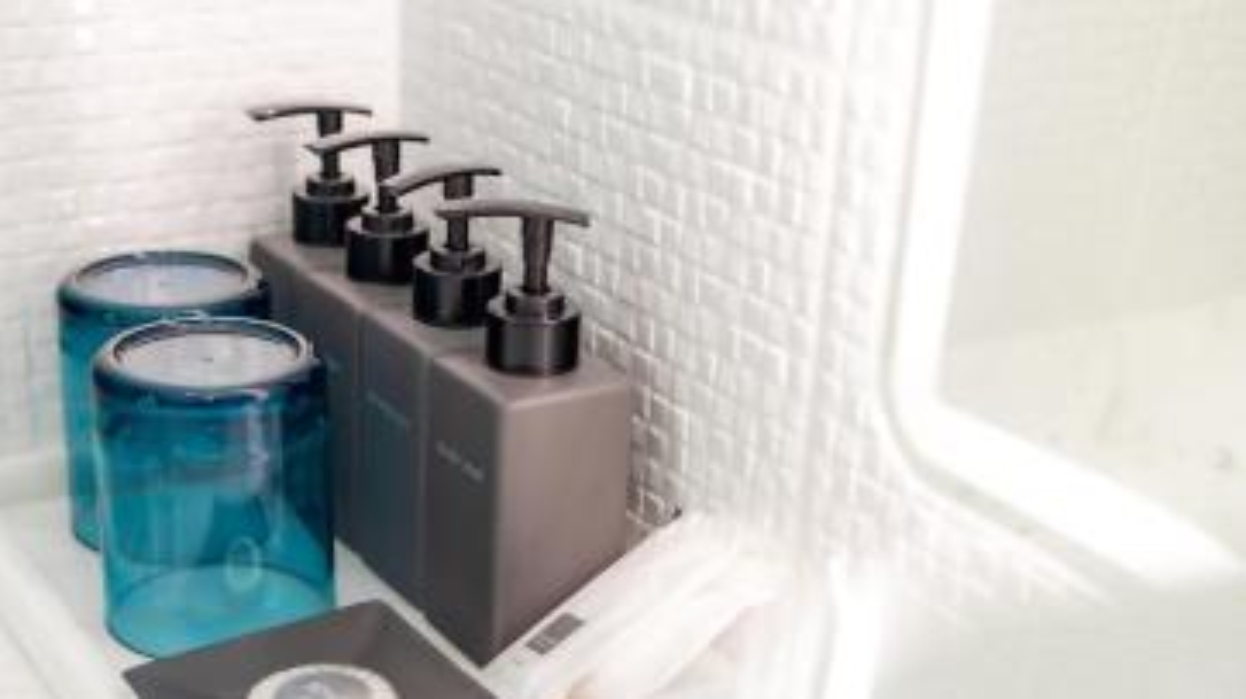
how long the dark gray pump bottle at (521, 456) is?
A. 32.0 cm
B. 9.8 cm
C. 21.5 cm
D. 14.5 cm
D

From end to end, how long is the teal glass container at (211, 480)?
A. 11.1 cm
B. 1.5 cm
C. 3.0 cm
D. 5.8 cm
A

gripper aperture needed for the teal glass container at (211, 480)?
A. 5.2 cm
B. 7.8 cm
B

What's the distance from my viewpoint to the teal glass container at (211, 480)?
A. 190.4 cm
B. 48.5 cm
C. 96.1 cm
C

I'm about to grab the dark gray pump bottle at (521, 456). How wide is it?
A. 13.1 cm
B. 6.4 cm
B

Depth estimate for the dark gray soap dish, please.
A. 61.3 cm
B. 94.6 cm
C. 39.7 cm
B

